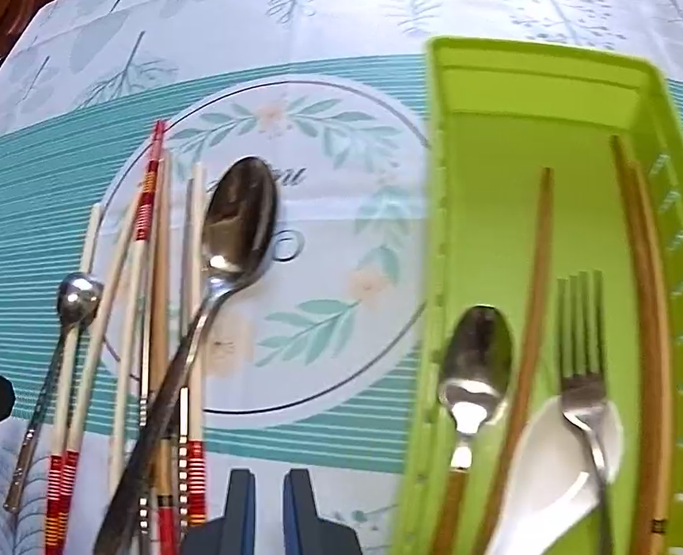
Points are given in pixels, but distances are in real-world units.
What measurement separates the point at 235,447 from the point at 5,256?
22.0 centimetres

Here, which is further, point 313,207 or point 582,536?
point 313,207

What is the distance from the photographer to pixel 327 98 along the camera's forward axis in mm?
267

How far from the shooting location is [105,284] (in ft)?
0.786

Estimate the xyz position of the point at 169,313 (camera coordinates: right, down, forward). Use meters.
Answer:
(-0.084, 0.016, 0.228)

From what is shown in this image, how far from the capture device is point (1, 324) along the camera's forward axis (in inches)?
9.85

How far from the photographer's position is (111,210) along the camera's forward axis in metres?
0.265

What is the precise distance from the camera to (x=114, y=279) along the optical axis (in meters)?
0.241

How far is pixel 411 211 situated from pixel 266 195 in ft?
0.221

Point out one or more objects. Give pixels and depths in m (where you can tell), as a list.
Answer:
- small spoon (475, 367): 0.173 m
- green tray (451, 146)

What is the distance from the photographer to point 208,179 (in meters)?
0.258

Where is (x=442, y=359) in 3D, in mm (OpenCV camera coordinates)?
(39, 30, 182)

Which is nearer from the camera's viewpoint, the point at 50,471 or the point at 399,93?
the point at 50,471

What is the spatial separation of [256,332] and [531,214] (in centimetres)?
13.8

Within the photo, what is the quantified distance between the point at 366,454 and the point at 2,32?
0.731 meters

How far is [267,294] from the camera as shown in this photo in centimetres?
22.1

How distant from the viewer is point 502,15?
0.279 meters

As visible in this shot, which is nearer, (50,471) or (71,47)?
(50,471)
